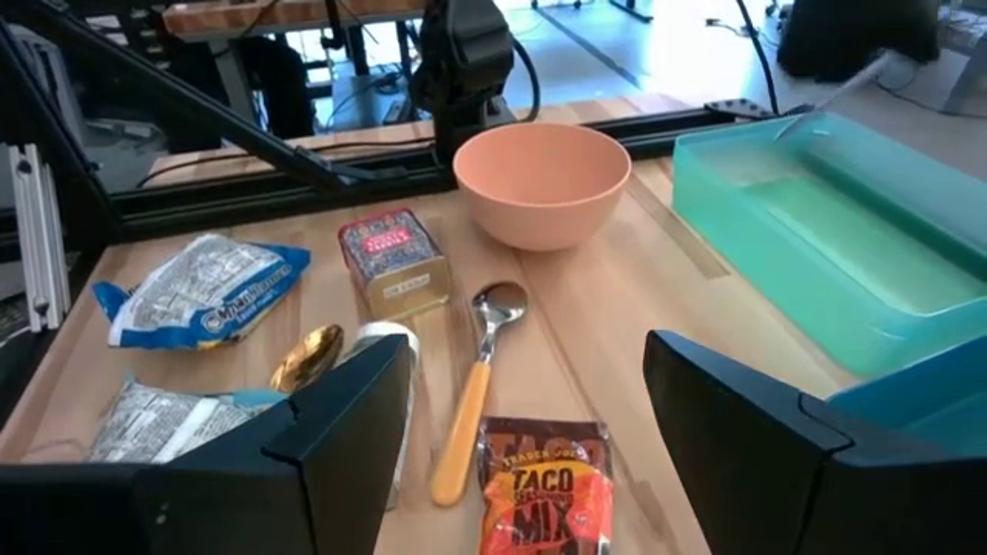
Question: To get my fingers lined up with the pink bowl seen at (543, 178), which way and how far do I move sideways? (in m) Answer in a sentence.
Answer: Centering the tool tip on the pink bowl seen at (543, 178) calls for a sideways translation of 0.039 m right.

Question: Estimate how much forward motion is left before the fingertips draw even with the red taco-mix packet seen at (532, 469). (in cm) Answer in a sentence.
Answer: In the pointing direction, the distance still to close between the jaws and the red taco-mix packet seen at (532, 469) is 13.2 cm.

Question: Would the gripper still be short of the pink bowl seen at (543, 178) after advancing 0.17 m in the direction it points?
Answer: yes

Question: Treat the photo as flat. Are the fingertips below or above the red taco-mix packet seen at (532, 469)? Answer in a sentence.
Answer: In the photo, the fingertips are above the red taco-mix packet seen at (532, 469).

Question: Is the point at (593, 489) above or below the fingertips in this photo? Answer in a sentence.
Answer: In the photo, the point at (593, 489) is below the fingertips.

